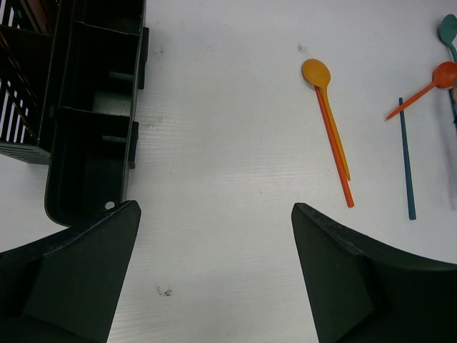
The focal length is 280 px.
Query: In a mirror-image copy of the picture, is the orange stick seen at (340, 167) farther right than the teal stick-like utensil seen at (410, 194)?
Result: yes
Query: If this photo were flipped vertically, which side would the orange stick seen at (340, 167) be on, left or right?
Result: right
